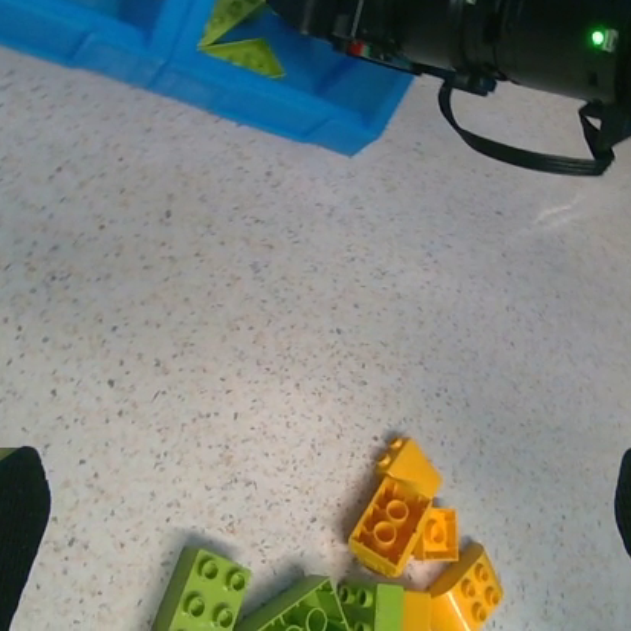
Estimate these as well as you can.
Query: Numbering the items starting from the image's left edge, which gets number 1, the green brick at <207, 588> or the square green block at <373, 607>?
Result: The green brick.
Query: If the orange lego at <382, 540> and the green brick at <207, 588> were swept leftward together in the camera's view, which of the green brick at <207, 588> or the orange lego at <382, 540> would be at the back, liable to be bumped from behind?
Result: The orange lego.
